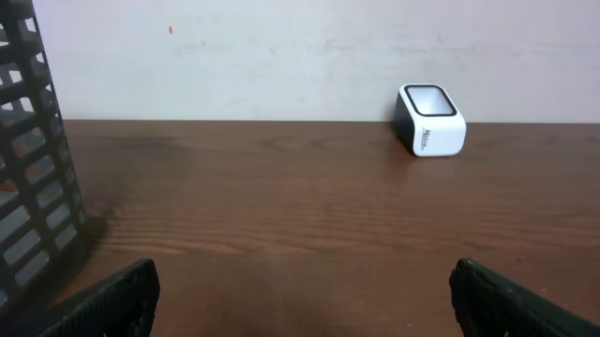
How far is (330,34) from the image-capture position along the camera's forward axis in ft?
1.770

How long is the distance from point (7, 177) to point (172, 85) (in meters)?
0.399

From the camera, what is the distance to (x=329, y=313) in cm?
26.4

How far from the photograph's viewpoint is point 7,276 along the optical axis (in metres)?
0.226

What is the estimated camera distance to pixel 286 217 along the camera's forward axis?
370 mm

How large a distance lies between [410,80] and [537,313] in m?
0.587

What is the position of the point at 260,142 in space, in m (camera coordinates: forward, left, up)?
(0.536, 0.075, 0.047)

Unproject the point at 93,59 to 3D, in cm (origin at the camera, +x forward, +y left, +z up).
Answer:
(54.8, 38.1, 20.0)

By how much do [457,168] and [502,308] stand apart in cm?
45.5

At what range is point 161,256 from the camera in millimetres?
313

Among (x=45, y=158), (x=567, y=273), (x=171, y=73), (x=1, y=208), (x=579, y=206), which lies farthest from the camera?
(x=171, y=73)

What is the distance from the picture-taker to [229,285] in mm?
285

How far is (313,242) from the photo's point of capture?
335 mm

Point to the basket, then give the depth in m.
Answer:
[34,160], 0.235 m

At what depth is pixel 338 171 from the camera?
0.460m

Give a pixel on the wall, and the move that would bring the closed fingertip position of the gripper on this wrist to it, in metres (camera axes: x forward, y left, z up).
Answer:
(280,56), offset (0.461, 0.039, 0.240)

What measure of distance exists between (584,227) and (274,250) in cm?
37.6

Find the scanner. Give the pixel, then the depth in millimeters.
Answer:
(431,119), 479 millimeters

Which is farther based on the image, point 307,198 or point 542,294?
point 307,198

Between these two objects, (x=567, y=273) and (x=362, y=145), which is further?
(x=362, y=145)
